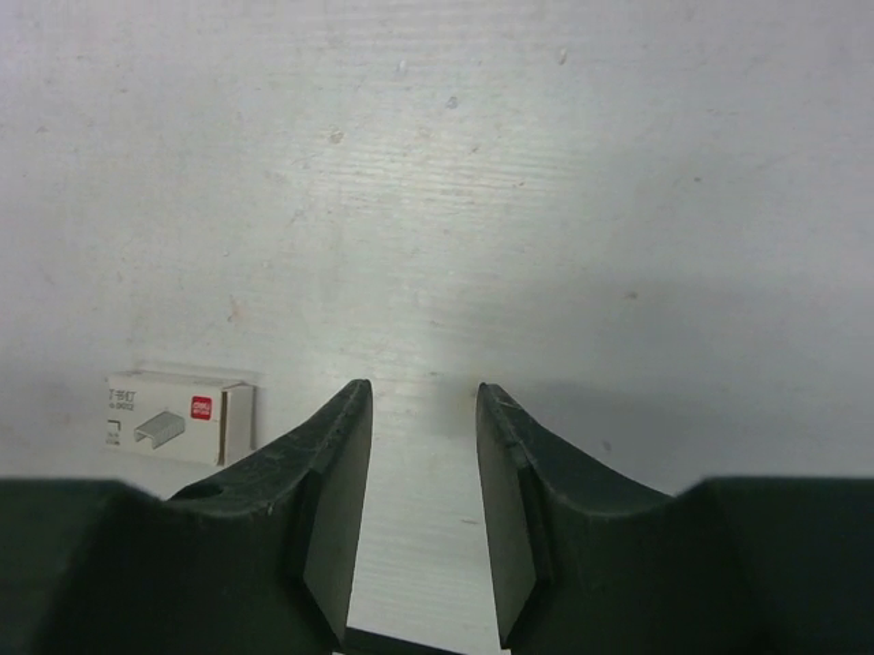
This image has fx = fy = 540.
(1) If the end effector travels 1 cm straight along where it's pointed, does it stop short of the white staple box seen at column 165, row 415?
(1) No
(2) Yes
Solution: (2) Yes
